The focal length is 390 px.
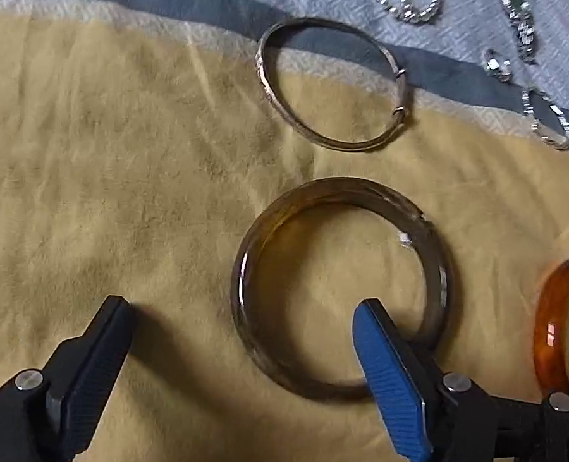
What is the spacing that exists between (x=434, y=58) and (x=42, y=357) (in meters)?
0.205

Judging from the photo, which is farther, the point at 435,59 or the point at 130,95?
the point at 435,59

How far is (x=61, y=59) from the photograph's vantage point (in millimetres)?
126

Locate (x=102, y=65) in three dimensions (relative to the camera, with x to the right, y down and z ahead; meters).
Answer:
(-0.070, -0.064, 0.130)

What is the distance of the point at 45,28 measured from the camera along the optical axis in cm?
12.8

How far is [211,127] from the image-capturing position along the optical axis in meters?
0.134

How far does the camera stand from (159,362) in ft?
0.368

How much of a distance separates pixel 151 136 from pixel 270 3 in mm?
87

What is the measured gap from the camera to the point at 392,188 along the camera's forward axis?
0.141 m

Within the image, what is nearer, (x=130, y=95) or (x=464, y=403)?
(x=464, y=403)

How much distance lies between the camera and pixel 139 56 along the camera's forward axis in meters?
0.134

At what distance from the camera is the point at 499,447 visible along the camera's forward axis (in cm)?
6.7

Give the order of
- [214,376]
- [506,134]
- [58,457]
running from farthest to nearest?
[506,134] → [214,376] → [58,457]

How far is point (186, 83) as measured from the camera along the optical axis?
0.136 m

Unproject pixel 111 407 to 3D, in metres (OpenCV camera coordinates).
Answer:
(-0.052, 0.057, 0.105)

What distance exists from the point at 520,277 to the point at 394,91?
0.095m

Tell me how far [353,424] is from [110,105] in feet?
0.461

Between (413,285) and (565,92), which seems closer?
(413,285)

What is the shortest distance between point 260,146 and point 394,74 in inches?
2.87

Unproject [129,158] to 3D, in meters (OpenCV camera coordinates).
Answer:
(-0.053, -0.025, 0.124)

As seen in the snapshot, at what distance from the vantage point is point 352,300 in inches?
5.07

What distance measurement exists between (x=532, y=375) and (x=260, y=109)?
6.07 inches

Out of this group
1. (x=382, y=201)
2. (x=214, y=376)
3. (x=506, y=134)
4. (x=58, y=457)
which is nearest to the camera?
(x=58, y=457)
